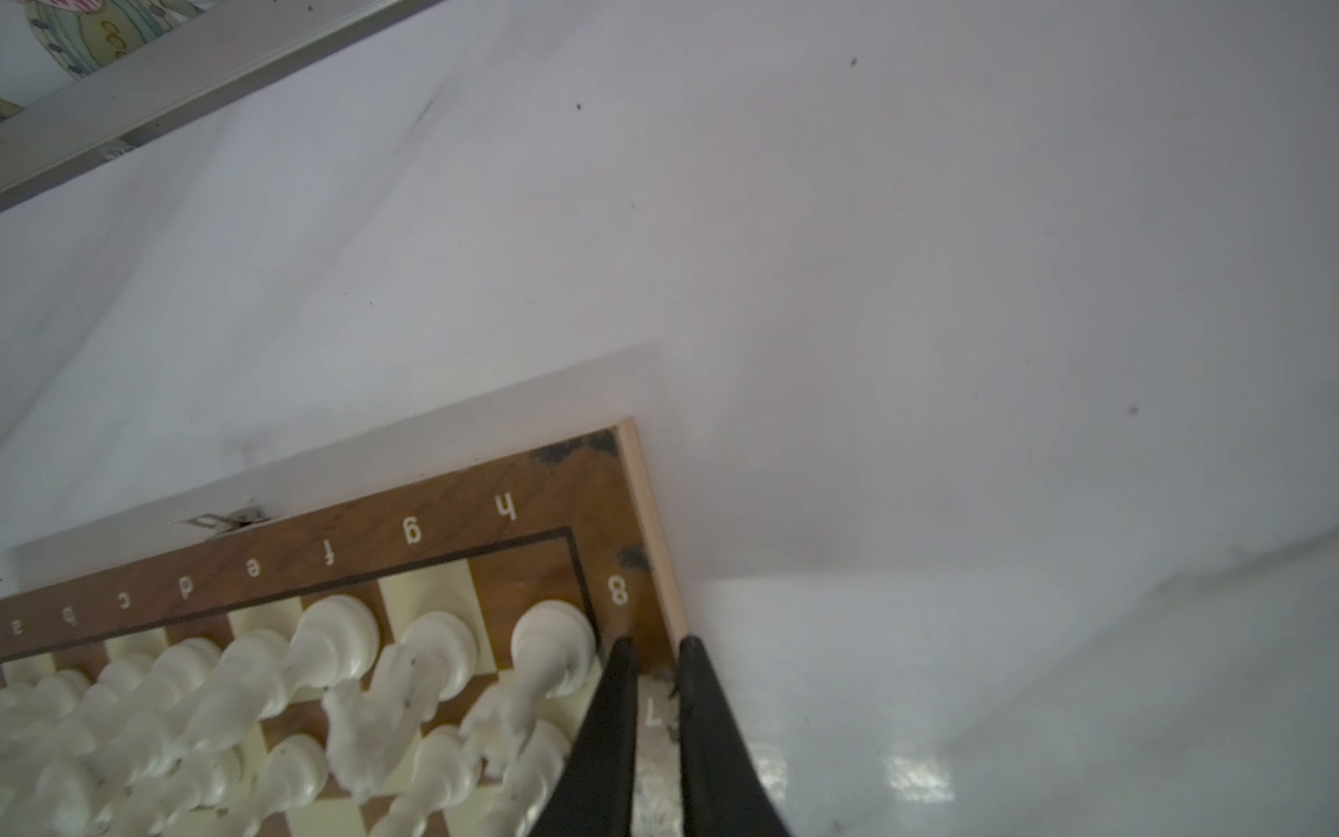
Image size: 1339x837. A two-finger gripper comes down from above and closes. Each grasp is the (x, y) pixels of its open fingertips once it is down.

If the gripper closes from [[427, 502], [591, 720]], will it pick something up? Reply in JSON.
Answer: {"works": false, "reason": "misses"}

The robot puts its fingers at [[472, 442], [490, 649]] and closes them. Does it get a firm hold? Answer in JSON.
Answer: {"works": false, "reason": "misses"}

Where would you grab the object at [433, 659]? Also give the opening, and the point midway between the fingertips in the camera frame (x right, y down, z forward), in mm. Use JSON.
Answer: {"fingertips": [[398, 593], [477, 741]], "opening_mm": 34, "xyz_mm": [-47, 55, 102]}

